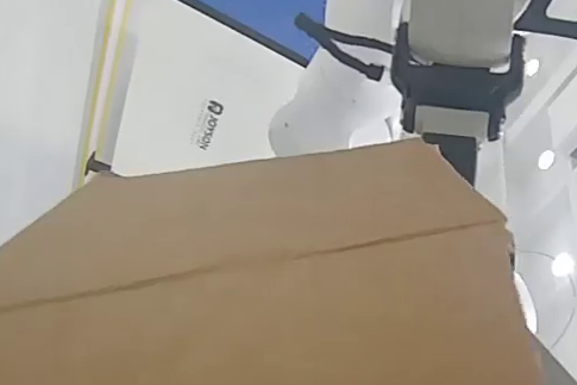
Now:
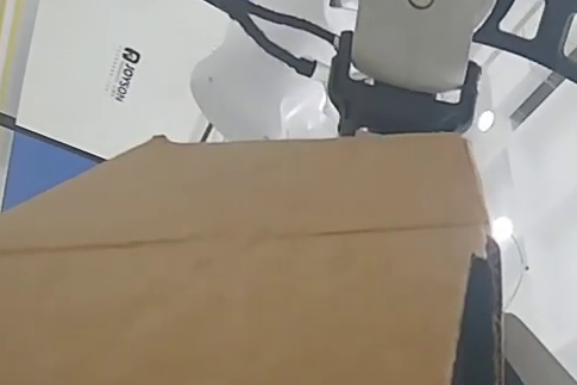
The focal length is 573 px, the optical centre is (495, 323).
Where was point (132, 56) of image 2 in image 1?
[216, 108]
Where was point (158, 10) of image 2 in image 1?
[240, 65]
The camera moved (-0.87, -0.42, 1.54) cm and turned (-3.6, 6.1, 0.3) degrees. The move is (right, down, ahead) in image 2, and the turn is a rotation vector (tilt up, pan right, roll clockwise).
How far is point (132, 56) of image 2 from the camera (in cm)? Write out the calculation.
In image 1: (216, 108)
Lens distortion: too large to triangulate
Depth ≈ 294.5 cm
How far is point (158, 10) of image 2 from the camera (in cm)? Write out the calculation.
In image 1: (240, 65)
Lens distortion: too large to triangulate
Depth ≈ 277.3 cm
